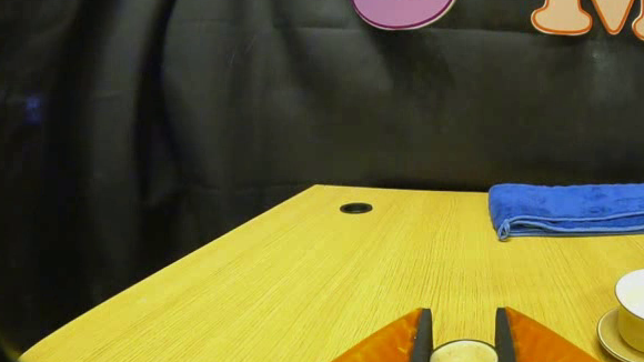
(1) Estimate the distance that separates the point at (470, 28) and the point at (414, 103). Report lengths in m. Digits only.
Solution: 0.186
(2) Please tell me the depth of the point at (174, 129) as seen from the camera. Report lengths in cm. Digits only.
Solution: 67.0
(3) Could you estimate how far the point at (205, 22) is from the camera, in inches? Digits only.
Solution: 24.5
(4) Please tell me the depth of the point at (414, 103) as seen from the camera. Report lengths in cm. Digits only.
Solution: 61.4
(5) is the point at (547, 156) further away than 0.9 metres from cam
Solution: No.
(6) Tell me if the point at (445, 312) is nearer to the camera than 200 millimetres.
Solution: No.
